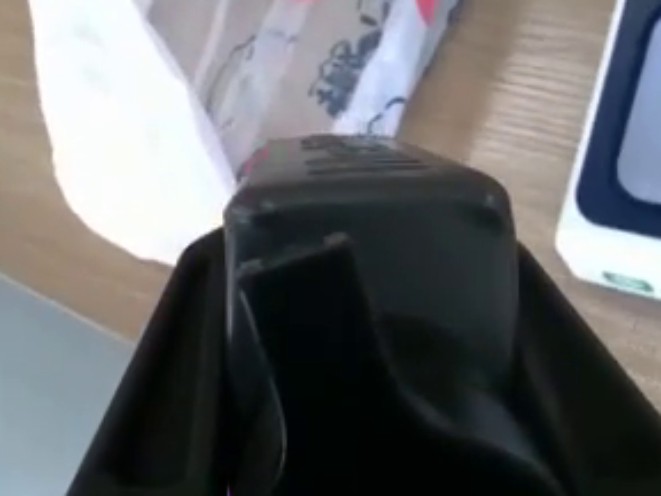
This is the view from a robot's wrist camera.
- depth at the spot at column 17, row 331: 157.7 cm
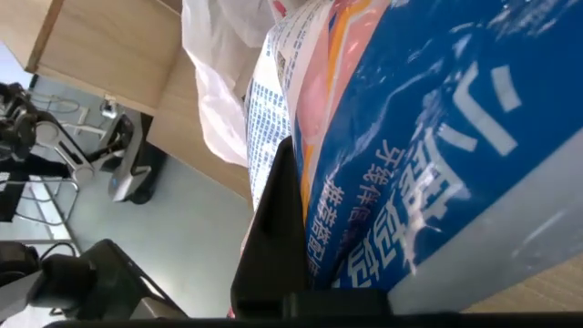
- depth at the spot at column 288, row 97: 9.1 cm
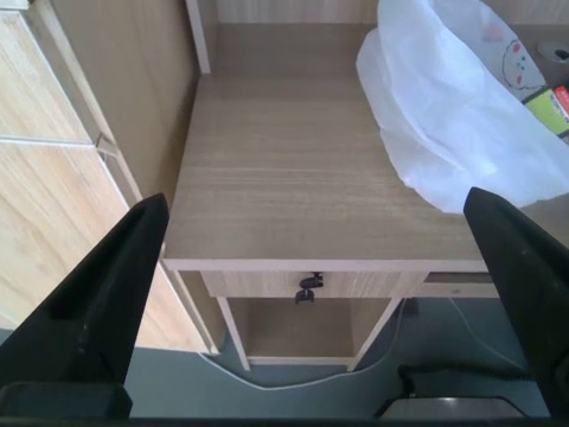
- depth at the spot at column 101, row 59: 35.1 cm
